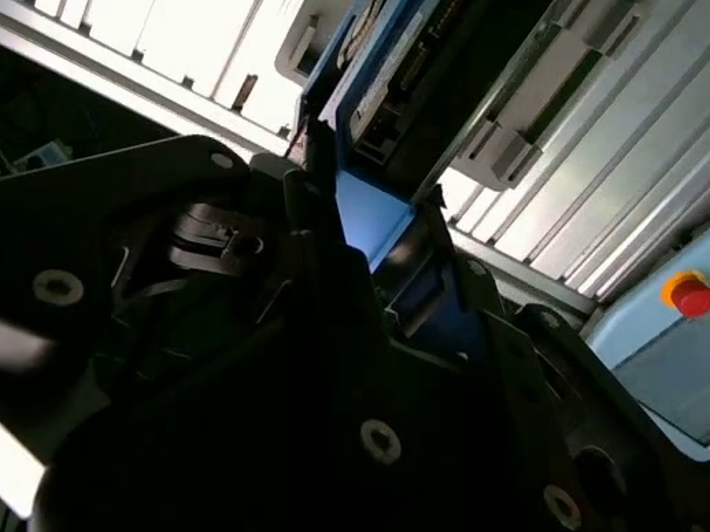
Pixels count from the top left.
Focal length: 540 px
estimated depth of the red button: 42 cm.
the red button span across: 3 cm.
